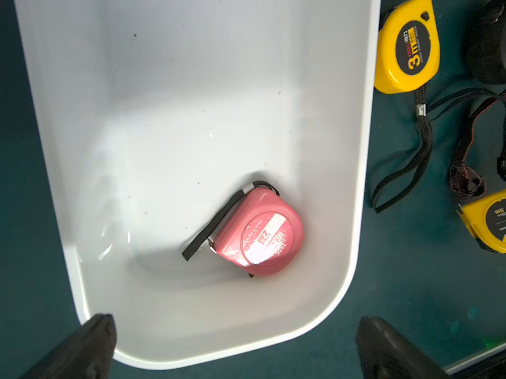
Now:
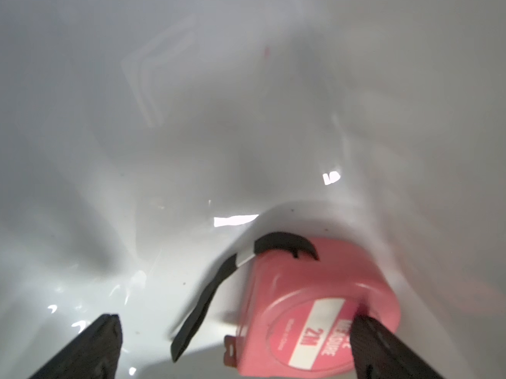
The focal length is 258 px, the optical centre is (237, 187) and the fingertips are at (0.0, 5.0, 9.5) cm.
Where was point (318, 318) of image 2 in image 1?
[271, 225]
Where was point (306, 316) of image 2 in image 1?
[267, 222]
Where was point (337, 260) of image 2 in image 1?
[282, 198]
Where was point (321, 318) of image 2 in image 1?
[272, 226]
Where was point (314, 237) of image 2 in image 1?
[274, 185]
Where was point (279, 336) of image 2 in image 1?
[249, 231]
